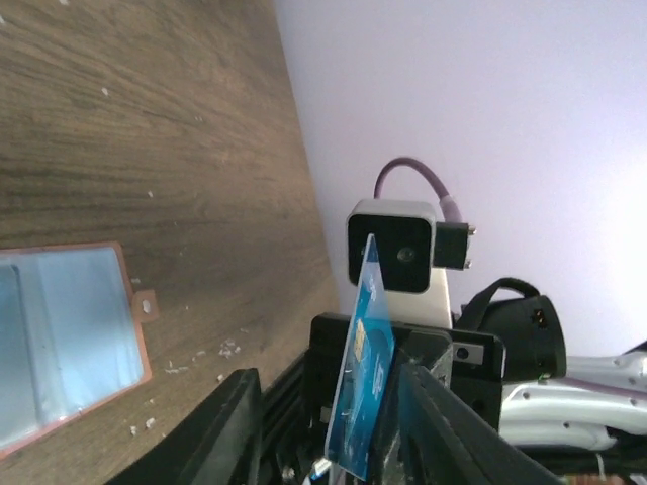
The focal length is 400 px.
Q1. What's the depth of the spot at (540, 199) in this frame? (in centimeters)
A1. 68.0 centimeters.

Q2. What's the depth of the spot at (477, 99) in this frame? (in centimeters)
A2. 69.7 centimeters.

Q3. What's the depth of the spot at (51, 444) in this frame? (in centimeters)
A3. 22.2 centimeters.

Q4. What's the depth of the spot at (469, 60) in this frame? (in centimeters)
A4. 69.5 centimeters.

